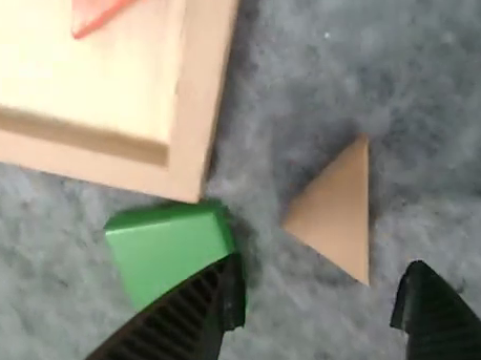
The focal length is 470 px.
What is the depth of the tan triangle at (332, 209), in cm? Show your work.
Physical size ≈ 2.2 cm
Endpoints: (289, 209), (368, 209)
Size in pixels = 368 − 289 = 79 px
Distance from the camera = focal length × physical size ÷ size in pixels = 470 × 2.2 ÷ 79 = 13.1 cm
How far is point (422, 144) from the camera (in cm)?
12.8
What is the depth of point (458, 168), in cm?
13.0
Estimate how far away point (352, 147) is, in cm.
12.6
